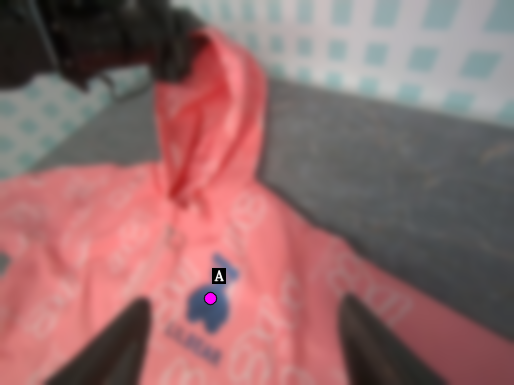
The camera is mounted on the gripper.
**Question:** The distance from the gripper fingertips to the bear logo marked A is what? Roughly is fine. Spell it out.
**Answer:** sixteen centimetres

